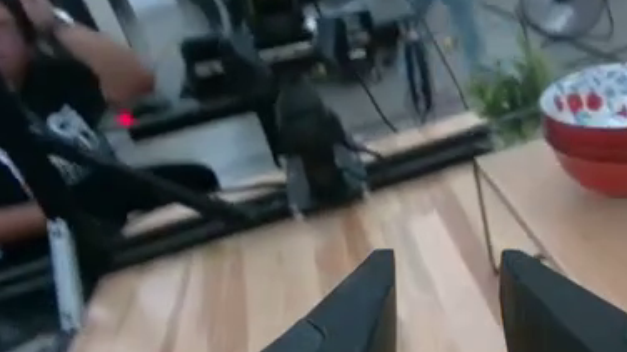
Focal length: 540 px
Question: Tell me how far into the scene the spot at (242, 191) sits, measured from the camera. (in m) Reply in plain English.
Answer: The camera's distance to the spot at (242, 191) comes out to 0.92 metres.

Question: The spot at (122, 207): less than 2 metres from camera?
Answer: Yes

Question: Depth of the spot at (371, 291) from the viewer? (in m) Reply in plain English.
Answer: The spot at (371, 291) appears at a camera distance of 0.09 metres.

